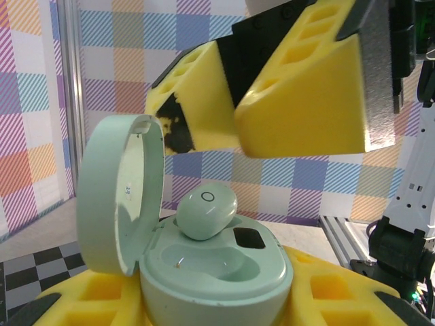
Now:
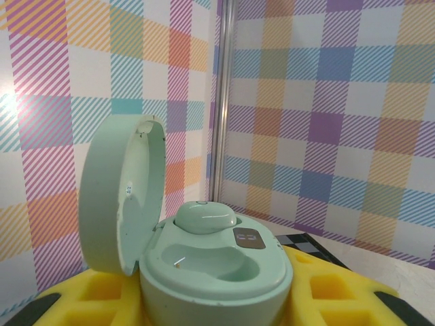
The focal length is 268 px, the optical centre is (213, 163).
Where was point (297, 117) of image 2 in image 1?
hidden
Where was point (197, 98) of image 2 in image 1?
[36, 70]
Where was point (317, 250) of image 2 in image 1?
hidden
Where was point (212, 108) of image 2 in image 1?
[60, 82]
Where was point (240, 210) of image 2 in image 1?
hidden
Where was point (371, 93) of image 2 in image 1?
hidden
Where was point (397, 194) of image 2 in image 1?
[259, 161]
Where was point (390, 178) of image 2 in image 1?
hidden
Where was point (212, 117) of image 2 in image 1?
[62, 94]
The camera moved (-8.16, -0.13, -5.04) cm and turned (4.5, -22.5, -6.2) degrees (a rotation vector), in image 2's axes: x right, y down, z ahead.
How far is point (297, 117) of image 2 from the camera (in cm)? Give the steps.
Match in image 1: hidden, so can't triangulate
Depth: about 80.4 cm
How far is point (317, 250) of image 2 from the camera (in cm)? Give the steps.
Match in image 1: hidden, so can't triangulate
Depth: about 59.4 cm
